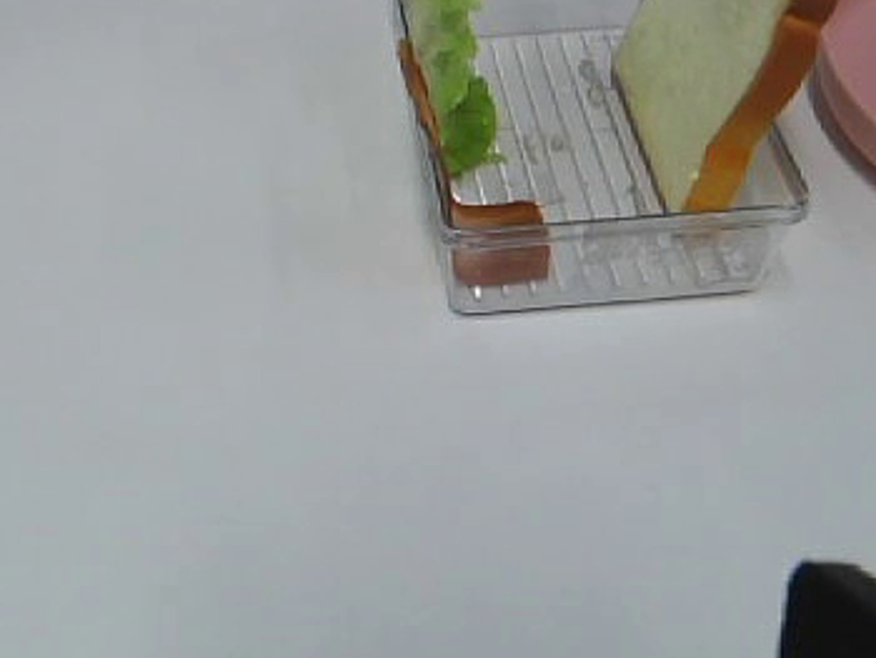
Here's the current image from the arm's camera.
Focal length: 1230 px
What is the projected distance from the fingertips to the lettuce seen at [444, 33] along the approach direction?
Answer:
383 millimeters
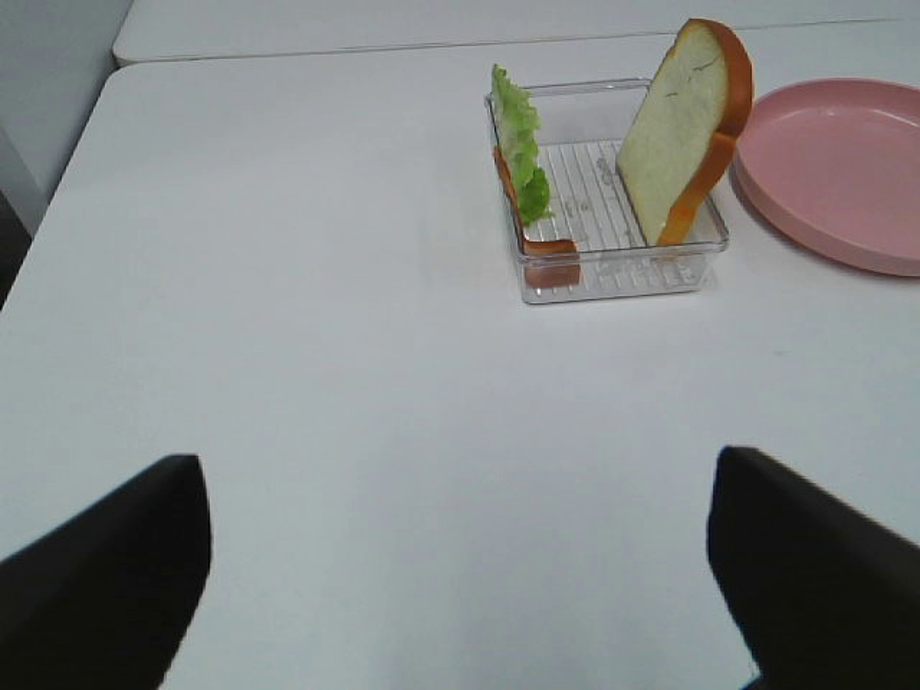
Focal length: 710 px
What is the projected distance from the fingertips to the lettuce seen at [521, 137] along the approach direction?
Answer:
384 millimeters
